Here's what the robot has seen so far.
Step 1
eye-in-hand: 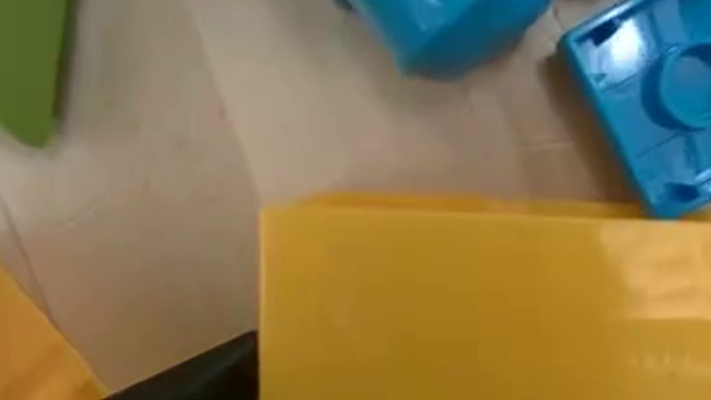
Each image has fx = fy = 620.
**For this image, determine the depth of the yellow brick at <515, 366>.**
75 mm

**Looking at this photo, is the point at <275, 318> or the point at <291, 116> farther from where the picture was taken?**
the point at <291, 116>

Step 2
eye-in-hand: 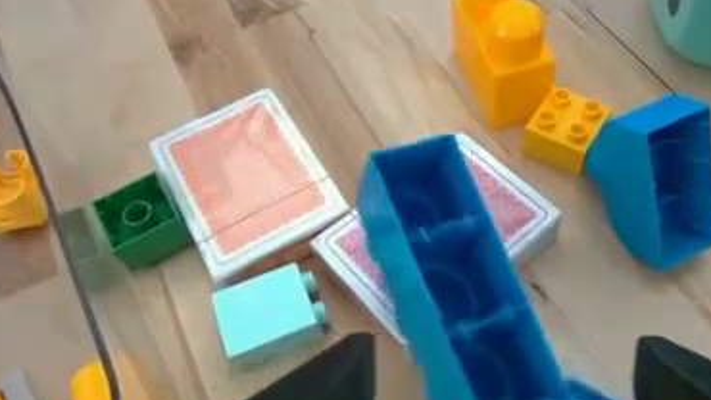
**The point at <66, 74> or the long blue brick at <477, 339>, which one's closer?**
the long blue brick at <477, 339>

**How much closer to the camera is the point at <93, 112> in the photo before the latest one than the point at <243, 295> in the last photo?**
156 mm

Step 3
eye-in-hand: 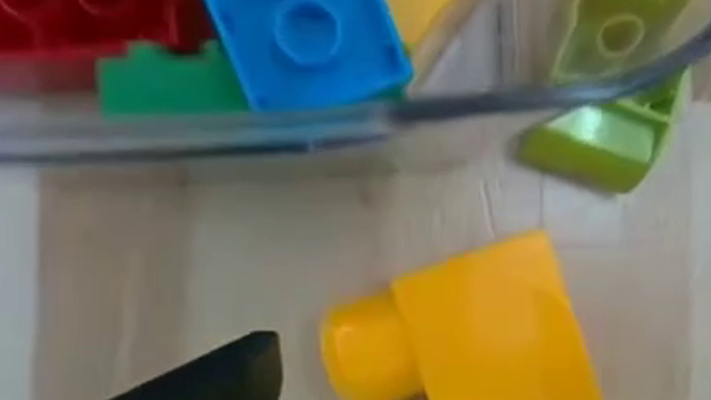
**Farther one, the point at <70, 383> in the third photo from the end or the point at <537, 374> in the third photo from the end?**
the point at <70, 383> in the third photo from the end

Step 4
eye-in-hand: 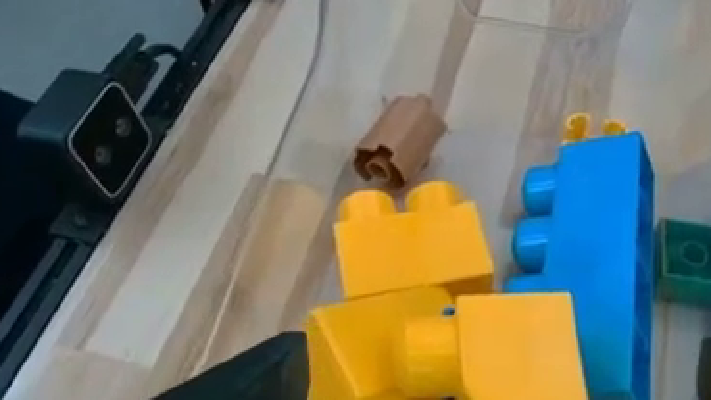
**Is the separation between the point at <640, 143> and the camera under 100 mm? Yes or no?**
no

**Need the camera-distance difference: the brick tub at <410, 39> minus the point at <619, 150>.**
121 mm

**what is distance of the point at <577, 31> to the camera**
391 mm

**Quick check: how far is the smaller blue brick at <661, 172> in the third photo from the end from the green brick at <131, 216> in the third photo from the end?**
240 mm

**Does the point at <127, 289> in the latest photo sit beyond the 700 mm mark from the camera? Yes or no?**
no

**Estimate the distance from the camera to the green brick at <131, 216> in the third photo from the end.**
306 mm

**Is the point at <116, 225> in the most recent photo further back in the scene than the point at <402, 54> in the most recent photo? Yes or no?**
no

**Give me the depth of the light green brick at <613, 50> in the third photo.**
152 mm

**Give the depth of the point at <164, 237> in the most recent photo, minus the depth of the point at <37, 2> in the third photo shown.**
169 mm

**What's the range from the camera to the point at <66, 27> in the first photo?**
116 mm

